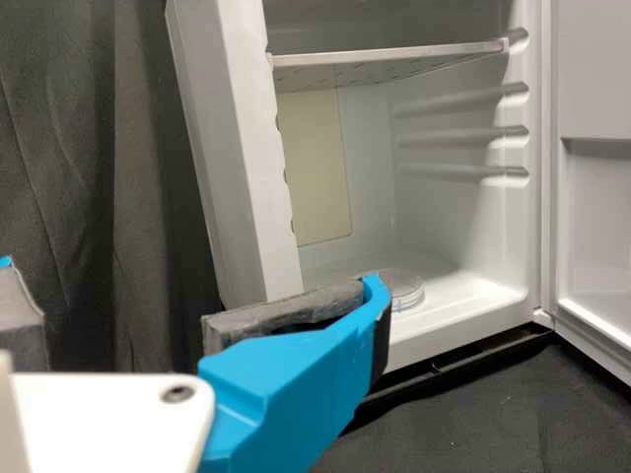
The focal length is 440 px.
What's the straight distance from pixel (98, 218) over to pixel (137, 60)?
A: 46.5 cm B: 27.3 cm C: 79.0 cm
B
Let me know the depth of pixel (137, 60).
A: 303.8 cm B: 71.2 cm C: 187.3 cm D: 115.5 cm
B
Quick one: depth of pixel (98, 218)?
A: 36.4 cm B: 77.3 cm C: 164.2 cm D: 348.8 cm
B
